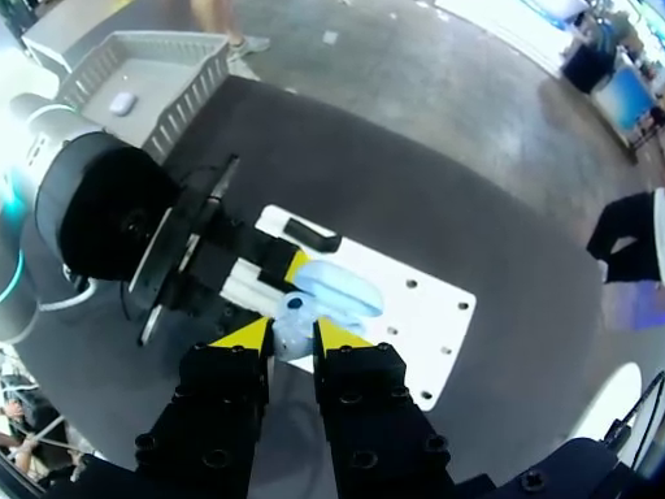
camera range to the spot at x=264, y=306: 11.8in
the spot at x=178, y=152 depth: 13.1in
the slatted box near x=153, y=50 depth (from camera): 13.3in
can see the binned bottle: 0
